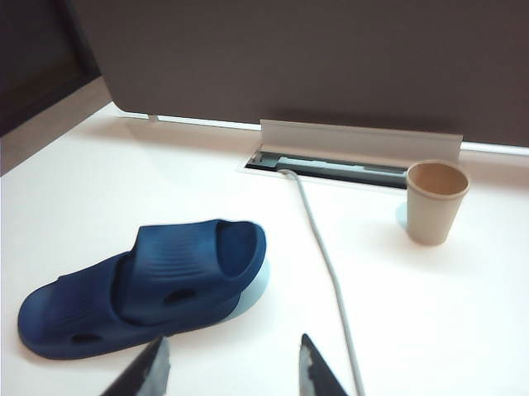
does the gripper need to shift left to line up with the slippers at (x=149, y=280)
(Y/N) Y.
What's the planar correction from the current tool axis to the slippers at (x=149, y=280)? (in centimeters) 12.5 centimeters to the left, 20.7 centimeters down.
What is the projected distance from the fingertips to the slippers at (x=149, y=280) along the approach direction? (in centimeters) ~23.4 centimeters.
